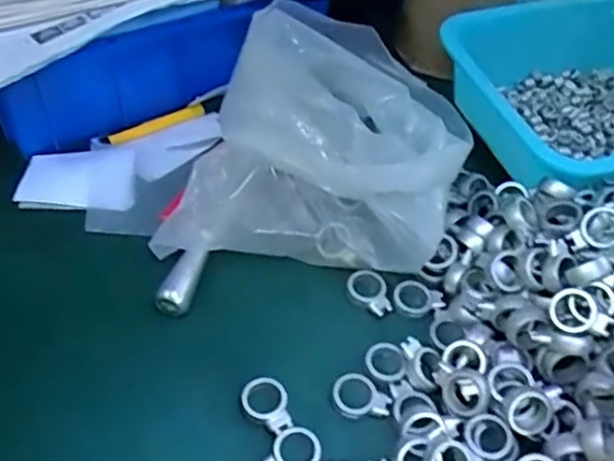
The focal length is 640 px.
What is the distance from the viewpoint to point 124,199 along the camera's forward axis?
1.544ft

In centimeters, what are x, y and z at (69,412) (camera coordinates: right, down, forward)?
(-14.6, 11.2, 39.2)

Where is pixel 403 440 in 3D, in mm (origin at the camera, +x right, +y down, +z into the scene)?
(52, 114, 341)

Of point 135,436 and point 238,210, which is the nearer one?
point 135,436

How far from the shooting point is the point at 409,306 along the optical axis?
1.382 ft

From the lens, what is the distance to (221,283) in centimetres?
41.4

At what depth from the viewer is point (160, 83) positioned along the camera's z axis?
50.9 centimetres

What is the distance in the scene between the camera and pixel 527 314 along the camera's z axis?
1.236 ft

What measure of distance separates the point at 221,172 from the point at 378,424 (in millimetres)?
182

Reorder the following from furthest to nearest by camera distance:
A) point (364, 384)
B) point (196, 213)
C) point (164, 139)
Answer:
point (164, 139) > point (196, 213) > point (364, 384)

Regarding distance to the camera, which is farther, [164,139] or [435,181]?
[164,139]

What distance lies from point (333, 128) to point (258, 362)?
14.7 cm

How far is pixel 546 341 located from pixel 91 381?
0.278 meters

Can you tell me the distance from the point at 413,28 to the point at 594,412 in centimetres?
37.2

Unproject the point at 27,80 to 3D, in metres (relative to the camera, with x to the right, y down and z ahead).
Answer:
(-0.182, -0.097, 0.418)

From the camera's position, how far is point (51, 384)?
403 mm

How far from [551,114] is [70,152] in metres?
0.394

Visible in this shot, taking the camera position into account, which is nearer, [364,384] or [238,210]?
[364,384]

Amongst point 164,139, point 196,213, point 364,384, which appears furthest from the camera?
point 164,139

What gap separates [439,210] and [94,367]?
0.240m

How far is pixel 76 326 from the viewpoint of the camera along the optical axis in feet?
1.378

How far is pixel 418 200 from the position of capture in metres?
0.387

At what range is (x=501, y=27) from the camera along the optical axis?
548mm
